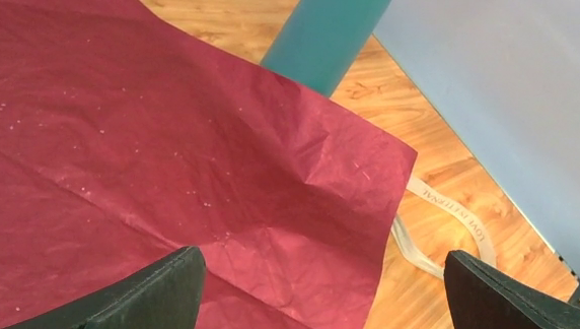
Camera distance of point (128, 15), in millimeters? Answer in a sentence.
The camera is separated from point (128, 15) by 537 mm.
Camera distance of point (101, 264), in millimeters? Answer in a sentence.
The camera is separated from point (101, 264) by 345 mm.
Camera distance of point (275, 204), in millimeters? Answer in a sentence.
The camera is separated from point (275, 204) by 453 mm.
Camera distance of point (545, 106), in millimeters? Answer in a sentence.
The camera is separated from point (545, 106) by 703 mm.
